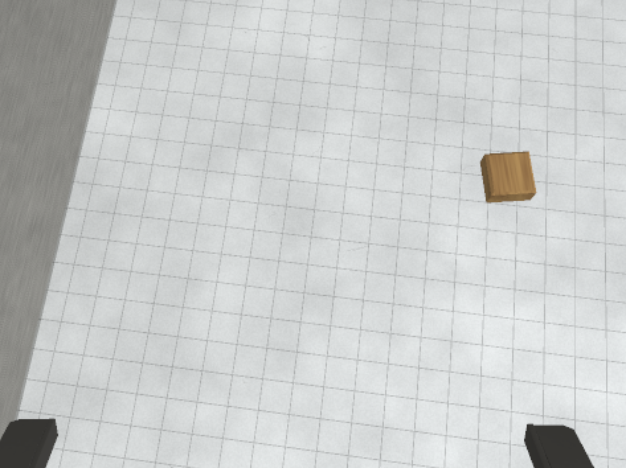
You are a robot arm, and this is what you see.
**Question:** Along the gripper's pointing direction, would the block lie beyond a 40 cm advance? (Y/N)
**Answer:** N

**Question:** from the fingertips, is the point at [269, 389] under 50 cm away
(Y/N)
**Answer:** Y

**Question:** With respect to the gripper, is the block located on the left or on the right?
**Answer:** Right

